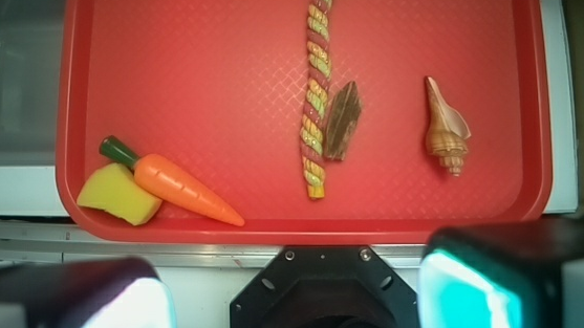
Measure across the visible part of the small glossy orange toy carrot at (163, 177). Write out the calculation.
Physical size ~ 12.6 cm
Opposite edges: (99, 146), (242, 217)
Size in the image = sqrt((242 - 99)**2 + (217 - 146)**2) = 160 px
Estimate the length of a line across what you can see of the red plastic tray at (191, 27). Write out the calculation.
Physical size ~ 41.0 cm
Opposite edges: (61, 72), (543, 72)
Size in the image = 543 - 61 = 482 px
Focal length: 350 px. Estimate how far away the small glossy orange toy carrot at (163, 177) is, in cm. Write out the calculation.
Distance from the camera = focal length * physical size / size in the image = 350 * 12.6 / 160 = 27.6 cm
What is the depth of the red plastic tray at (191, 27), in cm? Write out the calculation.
Distance from the camera = focal length * physical size / size in the image = 350 * 41.0 / 482 = 29.8 cm
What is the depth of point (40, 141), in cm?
28.9
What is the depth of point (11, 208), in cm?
28.4
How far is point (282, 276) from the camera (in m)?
0.276
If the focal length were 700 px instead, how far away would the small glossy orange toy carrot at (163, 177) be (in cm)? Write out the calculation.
Distance from the camera = focal length * physical size / size in the image = 700 * 12.6 / 160 = 55.1 cm
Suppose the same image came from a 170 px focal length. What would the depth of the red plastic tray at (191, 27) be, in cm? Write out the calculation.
Distance from the camera = focal length * physical size / size in the image = 170 * 41.0 / 482 = 14.5 cm
